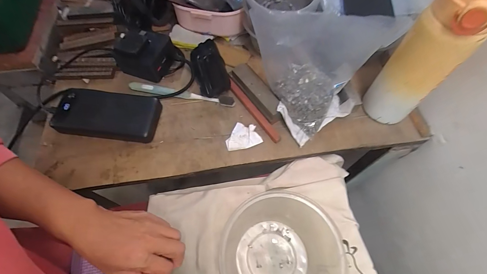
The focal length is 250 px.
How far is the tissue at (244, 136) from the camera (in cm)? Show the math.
Edge pixels: (225, 140), (263, 140)
True span across the view ≈ 5.9 cm
Span in pixels = 263 − 225 = 38 px
Distance from the camera = focal length × true span ÷ span in pixels = 250 × 5.9 ÷ 38 = 38.8 cm
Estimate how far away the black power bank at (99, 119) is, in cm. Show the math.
Edge pixels: (56, 108), (159, 120)
True span across the view ≈ 16.4 cm
Span in pixels = √((159 − 56)² + (120 − 108)²) = 104 px
Distance from the camera = focal length × true span ÷ span in pixels = 250 × 16.4 ÷ 104 = 39.4 cm
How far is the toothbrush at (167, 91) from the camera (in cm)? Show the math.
Edge pixels: (128, 85), (235, 102)
True span across the view ≈ 18.2 cm
Span in pixels = √((235 − 128)² + (102 − 85)²) = 108 px
Distance from the camera = focal length × true span ÷ span in pixels = 250 × 18.2 ÷ 108 = 42.1 cm
